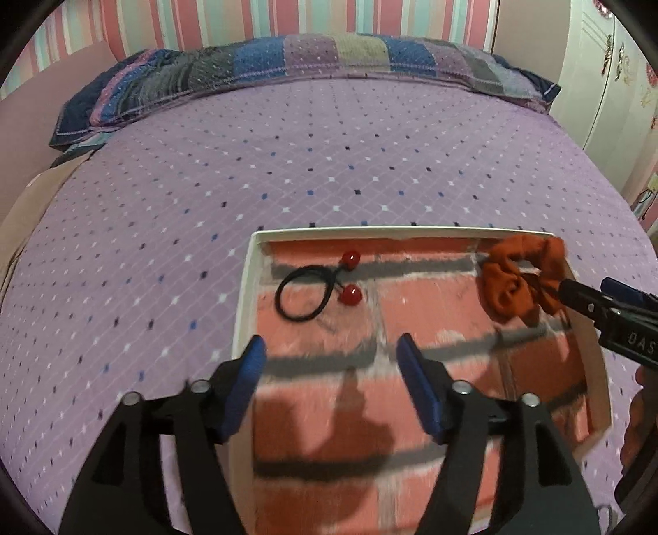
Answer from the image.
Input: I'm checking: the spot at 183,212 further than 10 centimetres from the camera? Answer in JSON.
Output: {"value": true}
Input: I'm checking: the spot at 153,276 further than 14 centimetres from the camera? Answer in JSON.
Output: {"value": true}
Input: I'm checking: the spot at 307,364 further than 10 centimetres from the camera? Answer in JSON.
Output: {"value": true}
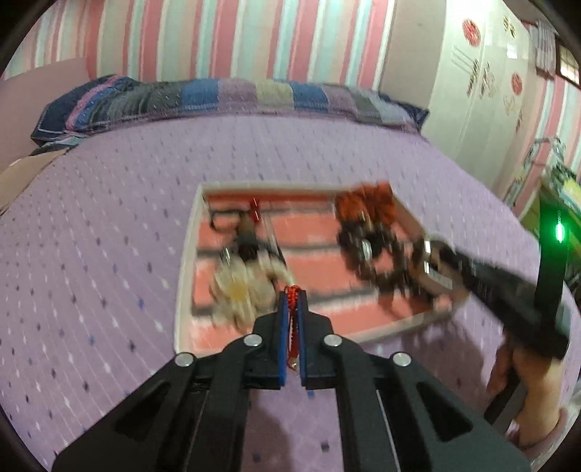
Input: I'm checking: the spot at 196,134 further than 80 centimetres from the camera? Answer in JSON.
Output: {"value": false}
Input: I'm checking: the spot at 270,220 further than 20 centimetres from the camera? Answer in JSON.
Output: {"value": true}
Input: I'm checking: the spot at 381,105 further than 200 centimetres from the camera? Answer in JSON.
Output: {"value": false}
